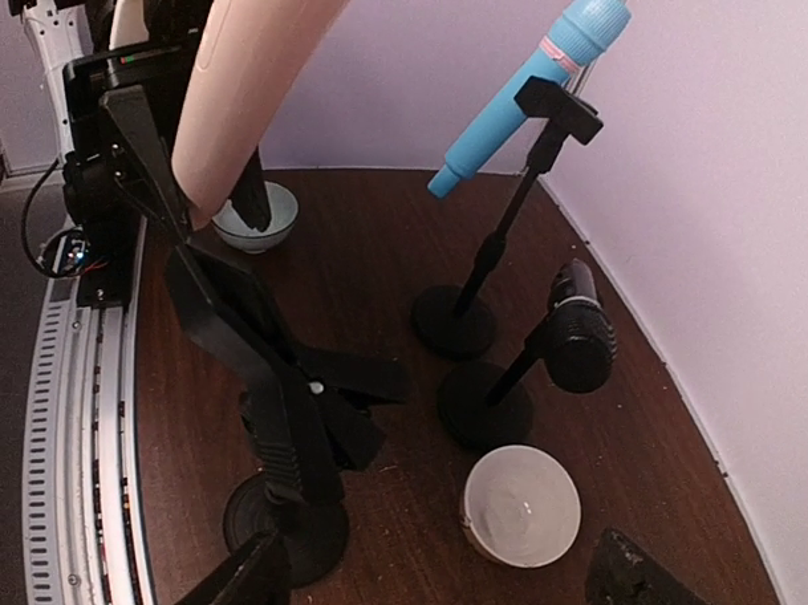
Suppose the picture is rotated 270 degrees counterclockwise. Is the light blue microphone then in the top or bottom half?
Bottom.

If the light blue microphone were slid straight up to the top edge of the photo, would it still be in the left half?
No.

